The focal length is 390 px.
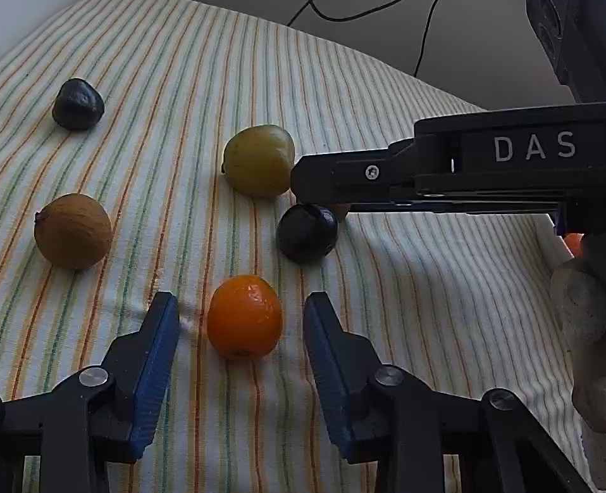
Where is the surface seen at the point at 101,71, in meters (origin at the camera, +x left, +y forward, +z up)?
(0.114, 0.184, 0.099)

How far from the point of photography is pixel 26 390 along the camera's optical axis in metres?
0.085

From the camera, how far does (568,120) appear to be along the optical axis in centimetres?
7.0

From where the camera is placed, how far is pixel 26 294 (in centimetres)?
10.1

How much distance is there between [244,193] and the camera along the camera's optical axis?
0.166 m

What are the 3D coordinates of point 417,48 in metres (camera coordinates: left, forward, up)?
(-0.169, 0.472, 0.265)

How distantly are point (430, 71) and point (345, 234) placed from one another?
0.439 meters

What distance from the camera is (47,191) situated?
126mm

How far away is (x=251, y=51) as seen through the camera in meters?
0.261

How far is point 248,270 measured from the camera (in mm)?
144

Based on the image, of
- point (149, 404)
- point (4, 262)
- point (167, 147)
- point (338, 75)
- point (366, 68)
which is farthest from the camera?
point (366, 68)

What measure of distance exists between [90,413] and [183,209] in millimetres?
98

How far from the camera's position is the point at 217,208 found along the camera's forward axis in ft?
0.517

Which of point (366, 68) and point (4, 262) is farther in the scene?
point (366, 68)

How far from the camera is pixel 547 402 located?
160mm

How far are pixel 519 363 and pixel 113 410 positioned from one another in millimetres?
181

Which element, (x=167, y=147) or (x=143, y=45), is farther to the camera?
(x=143, y=45)

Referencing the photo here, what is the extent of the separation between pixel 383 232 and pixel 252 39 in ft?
0.634

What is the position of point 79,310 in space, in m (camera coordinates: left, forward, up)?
(0.069, 0.107, -0.022)

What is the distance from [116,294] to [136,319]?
12 mm

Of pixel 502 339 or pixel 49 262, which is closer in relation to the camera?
pixel 49 262

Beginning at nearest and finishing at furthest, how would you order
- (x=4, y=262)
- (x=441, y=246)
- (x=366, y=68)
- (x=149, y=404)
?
(x=149, y=404) < (x=4, y=262) < (x=441, y=246) < (x=366, y=68)

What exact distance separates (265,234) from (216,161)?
0.048 m
